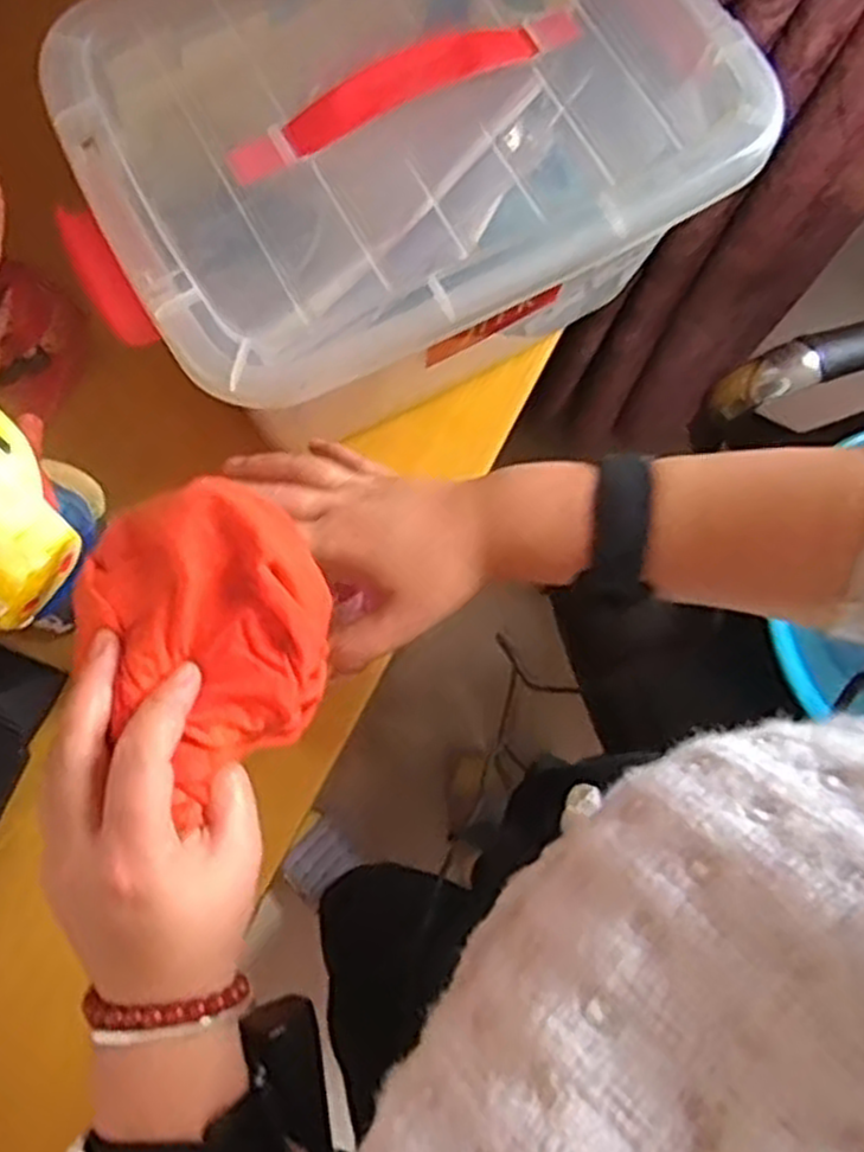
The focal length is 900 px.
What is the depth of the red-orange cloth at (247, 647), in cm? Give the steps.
Edge pixels: (118, 515), (286, 746)
Real size: about 11.3 cm
Apparent size = sqrt((286 - 118)^2 + (746 - 515)^2) = 286 px
Distance from the camera = focal length * real size / apparent size = 900 * 11.3 / 286 = 35.6 cm
